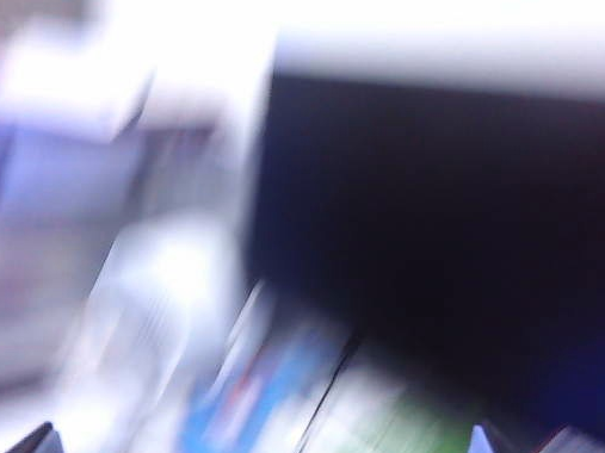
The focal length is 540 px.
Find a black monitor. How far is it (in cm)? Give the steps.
Location: (499, 236)
Edges: (467, 387), (496, 93)
Span in pixels = √((496 − 467)² + (387 − 93)²) = 295 px
True span ≈ 27.7 cm
Distance = focal length × true span ÷ span in pixels = 540 × 27.7 ÷ 295 = 50.7 cm
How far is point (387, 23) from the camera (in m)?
0.55
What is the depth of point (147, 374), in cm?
79.5
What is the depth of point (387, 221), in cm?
55.4
